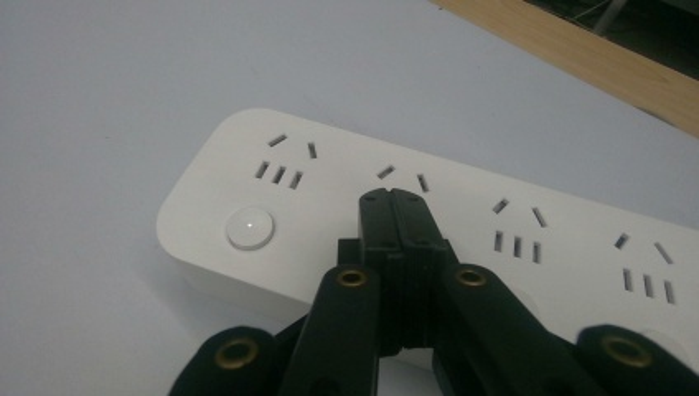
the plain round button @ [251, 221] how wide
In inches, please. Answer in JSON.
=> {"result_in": 0.6}
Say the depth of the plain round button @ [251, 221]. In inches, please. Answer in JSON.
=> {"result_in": 4.4}
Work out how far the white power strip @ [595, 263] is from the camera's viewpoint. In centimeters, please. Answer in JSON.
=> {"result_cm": 11.6}
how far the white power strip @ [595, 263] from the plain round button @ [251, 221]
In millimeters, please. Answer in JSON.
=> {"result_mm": 112}
